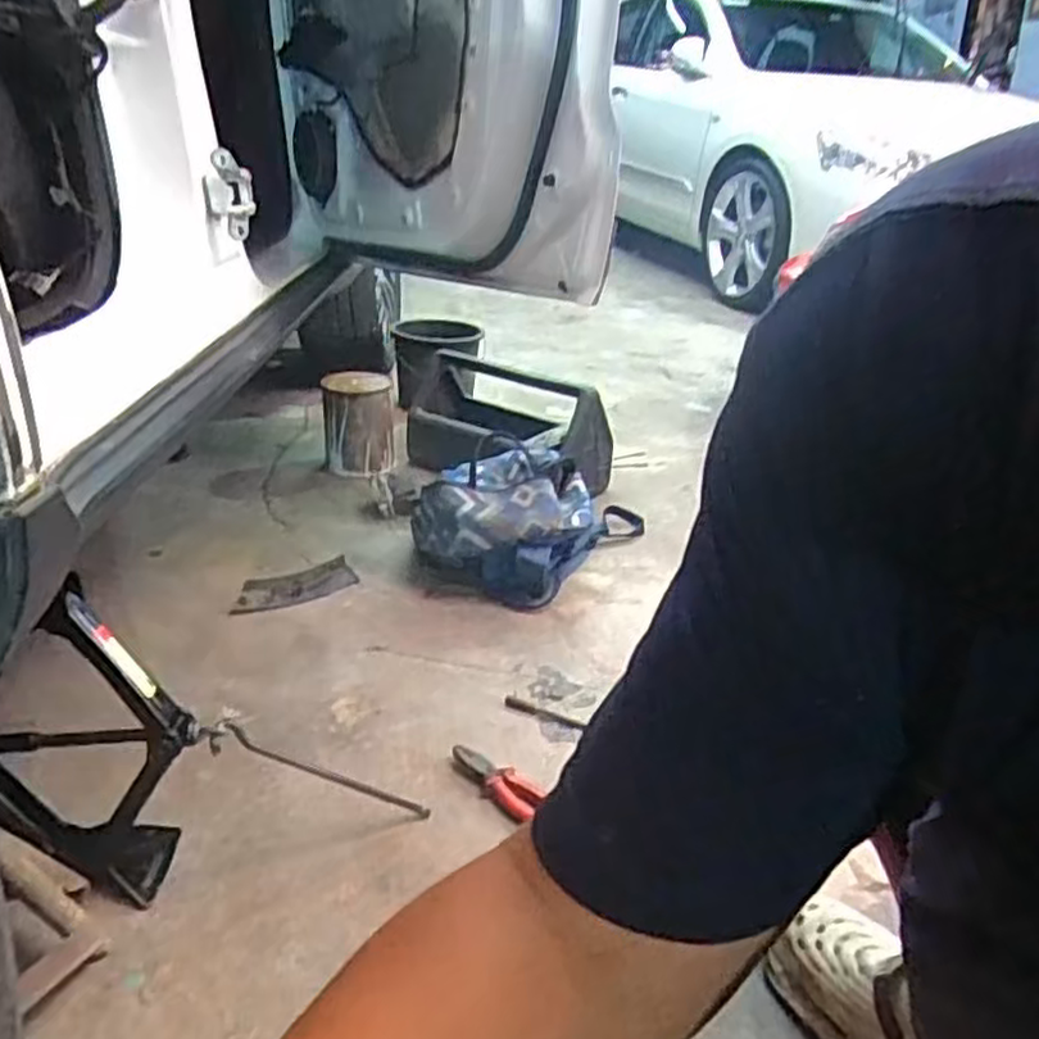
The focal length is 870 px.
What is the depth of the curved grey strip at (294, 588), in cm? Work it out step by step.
Opposite edges: (229, 611), (359, 578)
Actual size ≈ 23.3 cm
Apparent size = √((359 - 229)² + (611 - 578)²) = 134 px
Distance from the camera = focal length · actual size / apparent size = 870 · 23.3 / 134 = 151.3 cm
